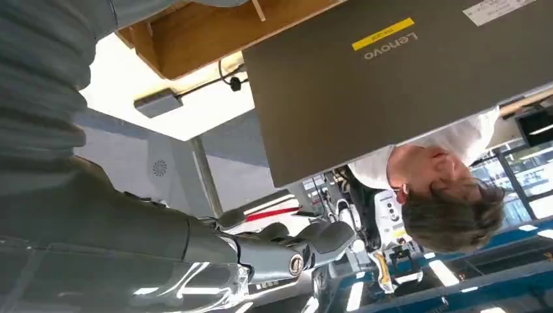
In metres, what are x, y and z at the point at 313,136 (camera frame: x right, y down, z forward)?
(0.040, -0.025, 0.315)

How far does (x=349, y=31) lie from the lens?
35.8 cm

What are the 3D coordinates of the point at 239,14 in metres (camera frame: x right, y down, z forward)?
(-0.031, -0.120, 0.232)

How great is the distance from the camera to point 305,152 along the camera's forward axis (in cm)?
31.0

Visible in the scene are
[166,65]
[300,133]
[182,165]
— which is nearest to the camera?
[166,65]

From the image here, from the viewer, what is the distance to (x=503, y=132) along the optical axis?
241.1 centimetres

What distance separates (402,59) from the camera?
0.31 meters

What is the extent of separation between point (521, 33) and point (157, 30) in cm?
34.8

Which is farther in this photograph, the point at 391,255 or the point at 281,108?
the point at 391,255

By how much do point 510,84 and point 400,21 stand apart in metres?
0.14

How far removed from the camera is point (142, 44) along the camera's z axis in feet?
0.75

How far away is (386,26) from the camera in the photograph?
0.34m

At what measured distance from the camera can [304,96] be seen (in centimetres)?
34.2

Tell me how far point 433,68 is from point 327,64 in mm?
118

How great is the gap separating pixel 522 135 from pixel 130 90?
3002 mm

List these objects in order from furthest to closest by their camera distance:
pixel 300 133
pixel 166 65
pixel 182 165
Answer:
pixel 182 165 → pixel 300 133 → pixel 166 65

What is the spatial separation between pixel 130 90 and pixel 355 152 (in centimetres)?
38.1

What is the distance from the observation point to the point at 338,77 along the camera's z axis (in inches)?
13.18

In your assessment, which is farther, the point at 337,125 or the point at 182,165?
the point at 182,165

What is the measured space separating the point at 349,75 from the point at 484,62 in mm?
133

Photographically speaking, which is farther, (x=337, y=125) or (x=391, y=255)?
(x=391, y=255)

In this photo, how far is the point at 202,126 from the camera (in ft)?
2.18

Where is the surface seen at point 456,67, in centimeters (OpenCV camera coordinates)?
(18.4, -9.3, 28.6)
